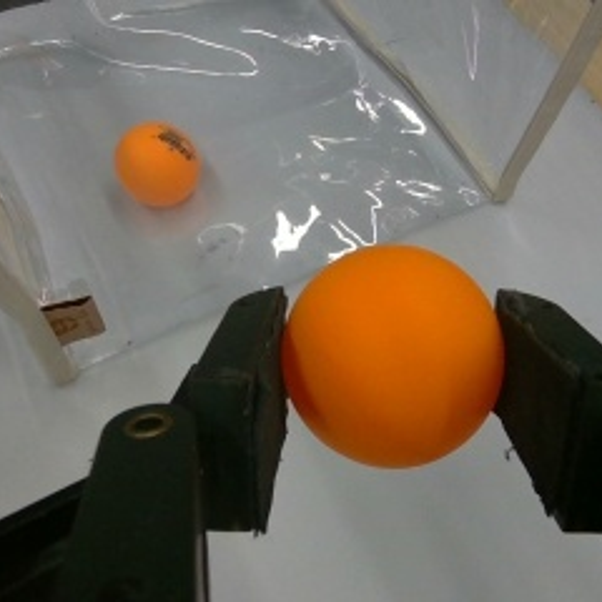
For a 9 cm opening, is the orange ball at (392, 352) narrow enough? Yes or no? Yes.
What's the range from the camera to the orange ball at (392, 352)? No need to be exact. 8 cm.
